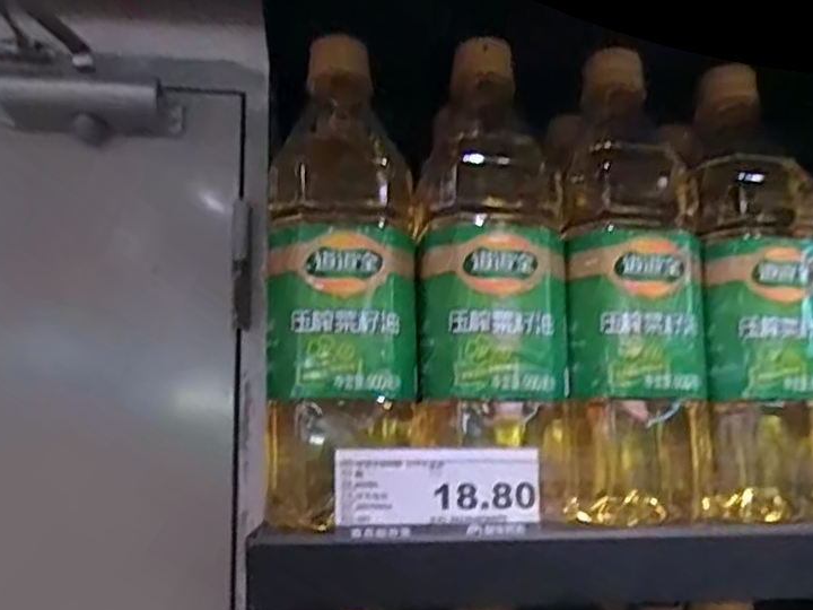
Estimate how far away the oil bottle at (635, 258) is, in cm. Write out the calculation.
Edges: (629, 48), (638, 526)
True span ≈ 25.4 cm
Span in the image = sqrt((638 - 629)^2 + (526 - 48)^2) = 478 px
Focal length ≈ 740 px
Depth = focal length * true span / span in the image = 740 * 25.4 / 478 = 39.3 cm
